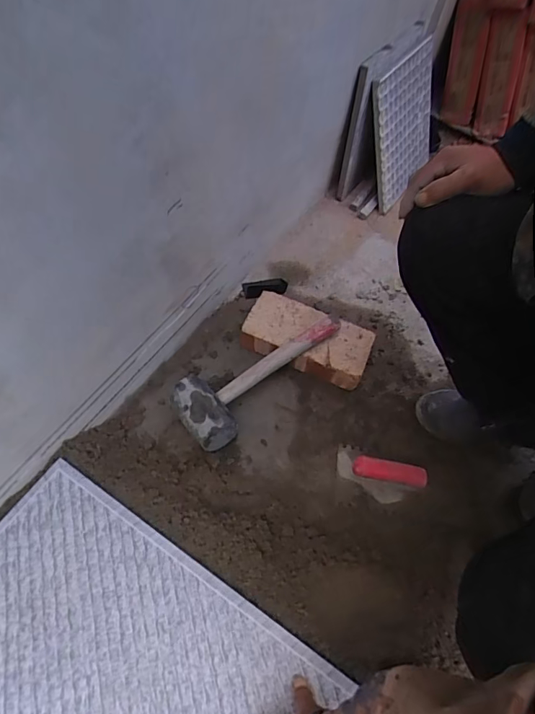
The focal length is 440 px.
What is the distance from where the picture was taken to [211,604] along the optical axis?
573 mm

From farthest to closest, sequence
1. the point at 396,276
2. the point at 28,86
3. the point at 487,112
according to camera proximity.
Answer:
the point at 487,112 → the point at 396,276 → the point at 28,86

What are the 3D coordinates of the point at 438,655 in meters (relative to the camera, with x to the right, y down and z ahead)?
(0.232, 0.406, 0.596)

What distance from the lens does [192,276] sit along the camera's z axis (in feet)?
2.435

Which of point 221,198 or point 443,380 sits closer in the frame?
point 221,198

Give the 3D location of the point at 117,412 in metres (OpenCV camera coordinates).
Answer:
(-0.258, 0.095, 0.751)

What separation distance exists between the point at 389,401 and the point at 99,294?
1.803 ft

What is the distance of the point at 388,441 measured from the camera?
30.81 inches

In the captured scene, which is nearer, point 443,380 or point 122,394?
point 122,394

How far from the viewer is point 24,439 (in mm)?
580

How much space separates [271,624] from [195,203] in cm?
57.5

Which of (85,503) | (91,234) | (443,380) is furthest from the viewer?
(443,380)

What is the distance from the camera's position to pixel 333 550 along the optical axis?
66.9 centimetres

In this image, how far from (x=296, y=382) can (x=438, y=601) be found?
41.6cm

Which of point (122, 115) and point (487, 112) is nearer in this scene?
point (122, 115)

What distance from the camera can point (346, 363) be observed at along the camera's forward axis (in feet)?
2.625

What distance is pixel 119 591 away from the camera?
0.575 meters

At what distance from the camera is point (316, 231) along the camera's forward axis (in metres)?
1.033

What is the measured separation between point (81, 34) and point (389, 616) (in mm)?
756

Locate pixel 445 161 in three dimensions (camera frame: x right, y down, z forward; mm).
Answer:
(211, -231, 518)

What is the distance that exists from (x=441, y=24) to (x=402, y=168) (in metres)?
0.400

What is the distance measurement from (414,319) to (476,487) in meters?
0.348

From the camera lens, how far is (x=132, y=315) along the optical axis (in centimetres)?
64.1
